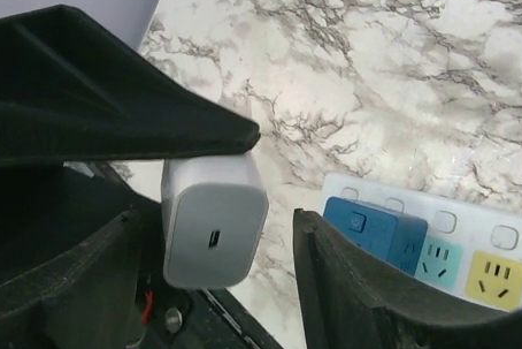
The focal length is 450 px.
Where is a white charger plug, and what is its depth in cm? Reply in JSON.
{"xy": [214, 195], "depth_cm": 12.5}
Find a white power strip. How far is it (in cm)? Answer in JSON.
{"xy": [500, 260], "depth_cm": 31.6}
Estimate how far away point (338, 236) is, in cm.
11.3
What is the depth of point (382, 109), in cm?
42.6
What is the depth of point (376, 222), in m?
0.319
